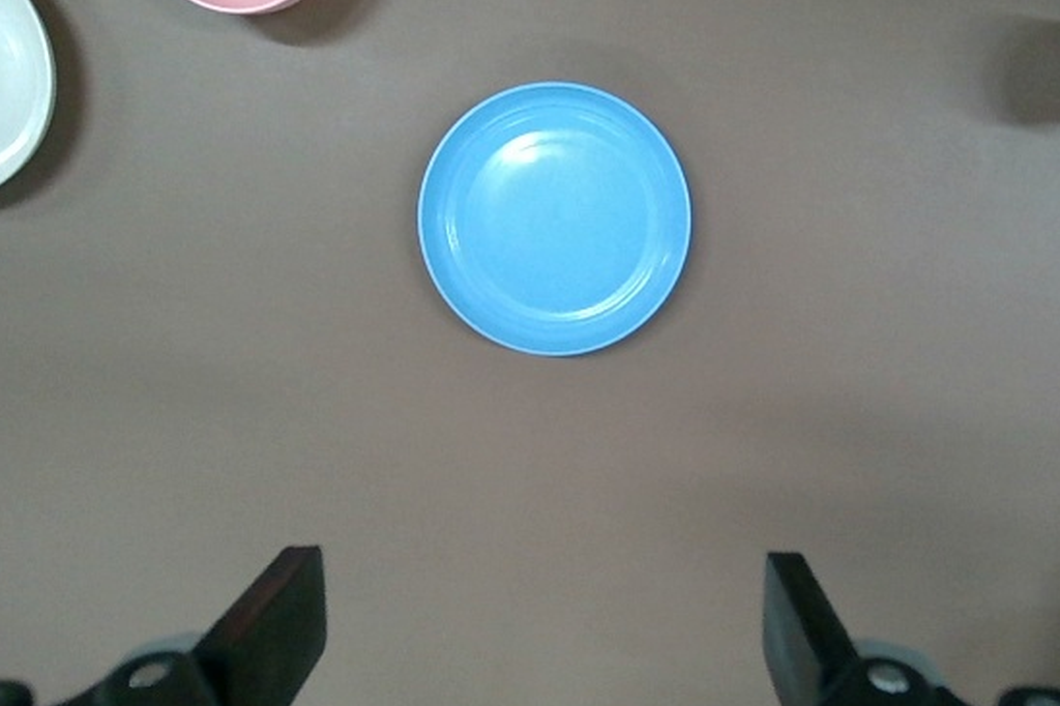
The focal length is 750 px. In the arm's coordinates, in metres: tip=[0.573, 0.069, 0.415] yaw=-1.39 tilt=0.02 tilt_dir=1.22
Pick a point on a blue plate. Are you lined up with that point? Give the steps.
Blue plate: at (554, 217)
Where the gripper would land: (592, 320)
Offset right in the image ≈ -0.028 m
Offset up in the image ≈ 0.077 m
Image right, in the arm's axes = (cos(yaw), sin(yaw)) = (cos(-1.39), sin(-1.39)) = (0.180, -0.984)
Image up, in the arm's axes = (-sin(yaw), cos(yaw)) = (0.984, 0.180)
Move = offset right * image right + offset up * image up = -0.028 * (0.180, -0.984) + 0.077 * (0.984, 0.180) = (0.071, 0.041) m
Goal = tip + move = (0.573, 0.069) + (0.071, 0.041) = (0.644, 0.110) m
Distance to move = sqrt(0.071^2 + 0.041^2) = 0.082 m
Lined up (within 0.02 m)? 0.082 >= 0.02, so no
